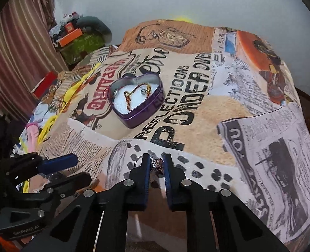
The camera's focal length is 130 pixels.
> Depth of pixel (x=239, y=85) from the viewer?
Depth: 19.6 cm.
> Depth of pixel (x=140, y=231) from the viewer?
Depth: 8.8 cm.
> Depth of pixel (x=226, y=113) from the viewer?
Depth: 15.7 cm.
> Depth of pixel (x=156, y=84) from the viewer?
Depth: 21.4 cm.
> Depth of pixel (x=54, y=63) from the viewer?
Depth: 115.9 cm.
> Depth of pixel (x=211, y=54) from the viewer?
Depth: 29.5 cm.
